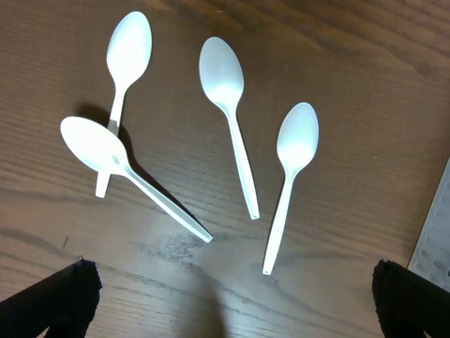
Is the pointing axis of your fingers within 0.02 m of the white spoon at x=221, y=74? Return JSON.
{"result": false}
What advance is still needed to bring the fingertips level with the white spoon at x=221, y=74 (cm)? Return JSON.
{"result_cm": 20.4}
